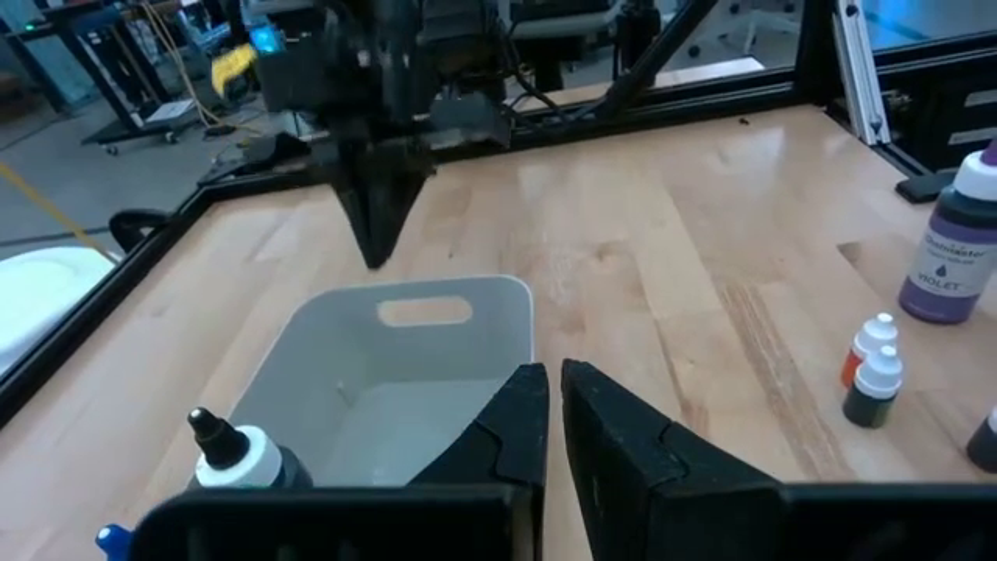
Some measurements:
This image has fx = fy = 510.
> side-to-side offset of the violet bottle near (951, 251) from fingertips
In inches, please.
9.0 to the right
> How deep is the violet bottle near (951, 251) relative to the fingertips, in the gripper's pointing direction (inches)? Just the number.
6.4
